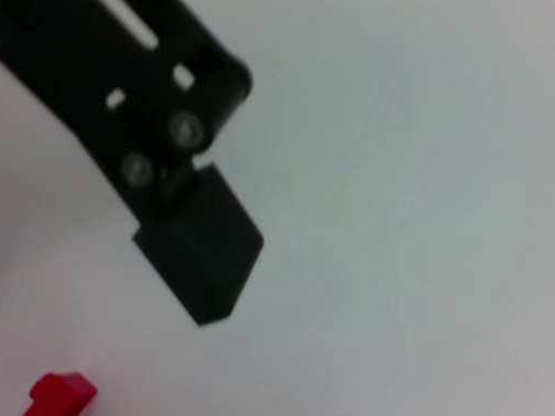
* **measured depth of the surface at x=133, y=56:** 10 centimeters.
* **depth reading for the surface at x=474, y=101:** 21 centimeters.
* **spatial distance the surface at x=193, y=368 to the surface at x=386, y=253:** 7 centimeters.
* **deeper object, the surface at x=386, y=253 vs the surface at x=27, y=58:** The surface at x=386, y=253.
